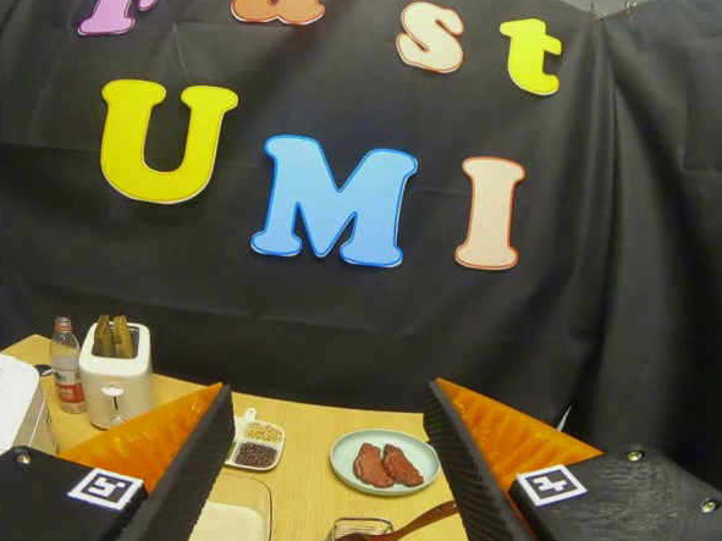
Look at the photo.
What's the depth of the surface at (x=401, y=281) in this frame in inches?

35.7

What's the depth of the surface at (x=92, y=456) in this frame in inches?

3.2

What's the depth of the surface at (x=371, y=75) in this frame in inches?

31.9

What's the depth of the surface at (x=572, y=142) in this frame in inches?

36.2

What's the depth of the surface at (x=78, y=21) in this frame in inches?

23.0

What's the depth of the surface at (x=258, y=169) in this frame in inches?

31.8

